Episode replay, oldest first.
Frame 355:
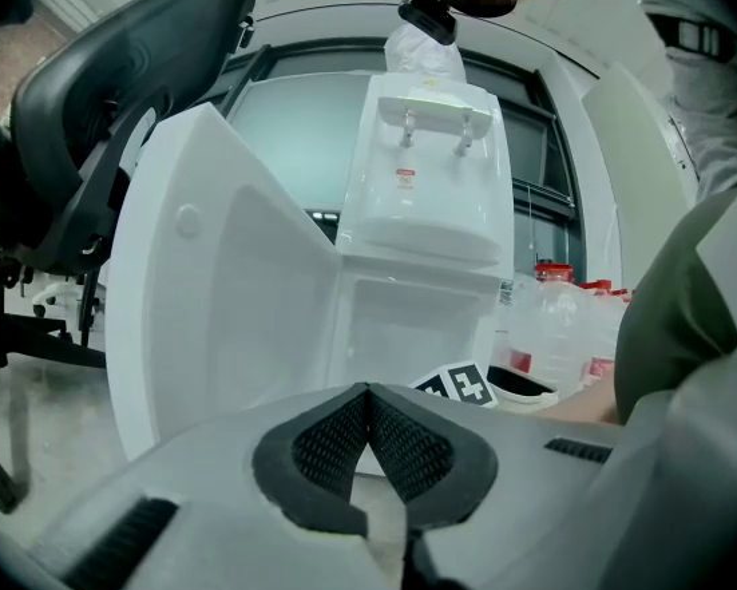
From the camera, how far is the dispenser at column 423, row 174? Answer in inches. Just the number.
13.2
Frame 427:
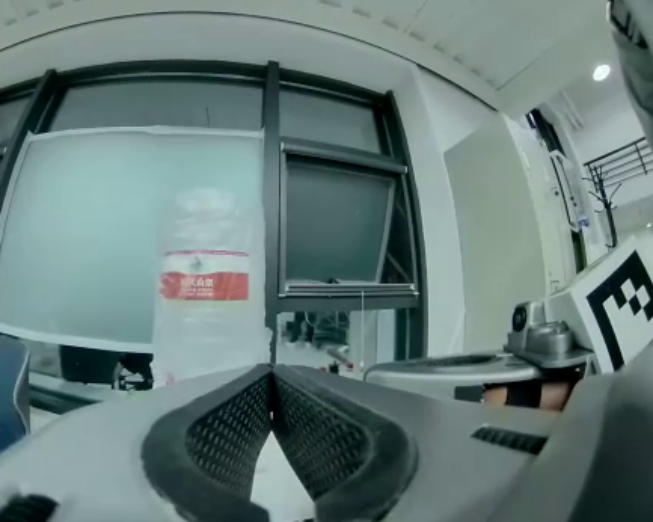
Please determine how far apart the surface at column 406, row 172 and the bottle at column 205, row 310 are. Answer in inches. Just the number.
58.7
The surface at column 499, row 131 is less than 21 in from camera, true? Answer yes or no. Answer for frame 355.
Yes.
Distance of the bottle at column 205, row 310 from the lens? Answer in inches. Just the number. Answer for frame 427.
15.1
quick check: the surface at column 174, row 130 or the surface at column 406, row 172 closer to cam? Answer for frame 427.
surface at column 174, row 130
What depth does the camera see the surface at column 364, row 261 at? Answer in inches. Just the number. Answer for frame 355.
12.8
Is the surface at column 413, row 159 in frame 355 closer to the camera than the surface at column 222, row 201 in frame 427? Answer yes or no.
Yes.
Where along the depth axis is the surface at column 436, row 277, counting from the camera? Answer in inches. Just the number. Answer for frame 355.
13.2
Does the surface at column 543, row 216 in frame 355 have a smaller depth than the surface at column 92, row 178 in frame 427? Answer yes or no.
No.
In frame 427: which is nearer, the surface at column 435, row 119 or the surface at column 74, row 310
surface at column 74, row 310
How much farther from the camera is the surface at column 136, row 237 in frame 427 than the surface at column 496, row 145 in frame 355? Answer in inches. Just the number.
22.0
